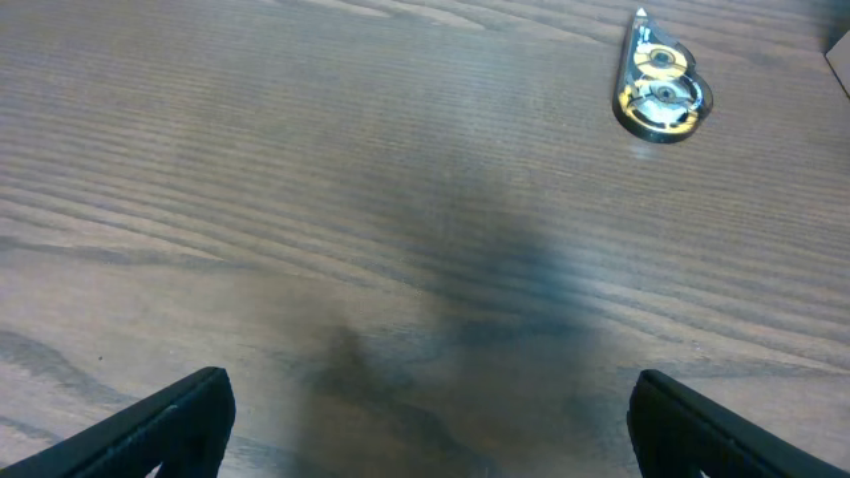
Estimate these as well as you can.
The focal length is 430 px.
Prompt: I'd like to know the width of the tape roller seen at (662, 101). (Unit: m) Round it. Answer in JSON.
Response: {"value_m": 0.06}

